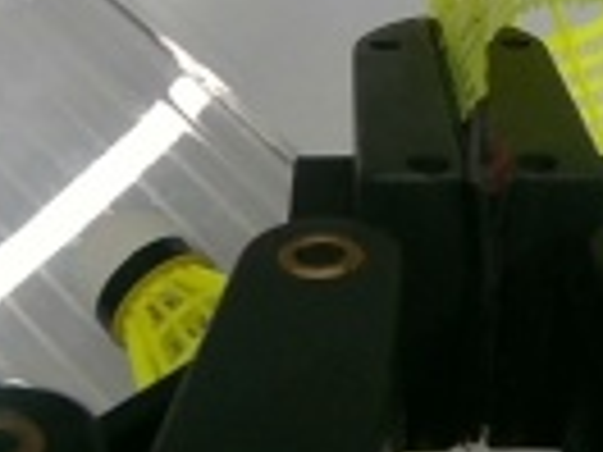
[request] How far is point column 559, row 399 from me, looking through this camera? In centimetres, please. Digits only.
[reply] 8.7
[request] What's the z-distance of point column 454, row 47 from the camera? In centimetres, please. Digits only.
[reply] 11.3
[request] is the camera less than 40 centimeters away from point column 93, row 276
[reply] Yes.
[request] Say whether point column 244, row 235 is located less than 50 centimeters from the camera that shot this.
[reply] Yes.
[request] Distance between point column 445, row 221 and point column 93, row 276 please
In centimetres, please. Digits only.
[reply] 16.7
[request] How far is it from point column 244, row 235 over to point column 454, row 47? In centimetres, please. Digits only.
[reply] 13.2
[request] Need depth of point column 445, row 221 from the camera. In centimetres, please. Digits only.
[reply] 8.6
